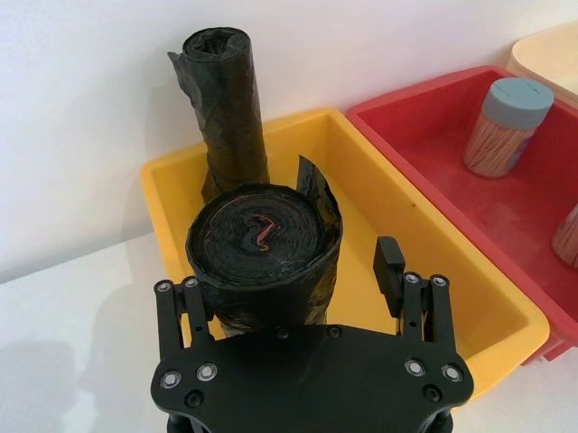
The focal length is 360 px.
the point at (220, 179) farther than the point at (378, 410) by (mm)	190
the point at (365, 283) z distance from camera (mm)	280
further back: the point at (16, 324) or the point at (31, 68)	point at (16, 324)
